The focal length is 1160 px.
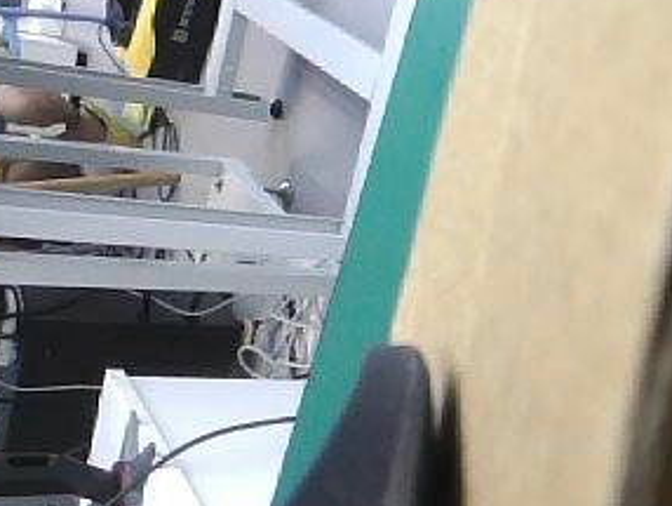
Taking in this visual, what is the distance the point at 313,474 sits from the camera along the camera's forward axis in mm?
96

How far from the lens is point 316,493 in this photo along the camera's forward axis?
92 millimetres

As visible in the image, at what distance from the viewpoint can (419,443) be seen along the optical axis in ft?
0.322

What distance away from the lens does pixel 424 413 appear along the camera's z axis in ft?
0.339

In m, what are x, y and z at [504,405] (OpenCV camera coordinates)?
(0.013, 0.012, 0.091)

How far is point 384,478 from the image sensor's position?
0.303ft

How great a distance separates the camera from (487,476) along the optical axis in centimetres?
9.0

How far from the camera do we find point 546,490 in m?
0.082

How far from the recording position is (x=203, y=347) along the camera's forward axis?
2555 mm

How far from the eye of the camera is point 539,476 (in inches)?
3.31

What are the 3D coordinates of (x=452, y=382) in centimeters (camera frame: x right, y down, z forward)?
(1.1, 1.2, 10.7)
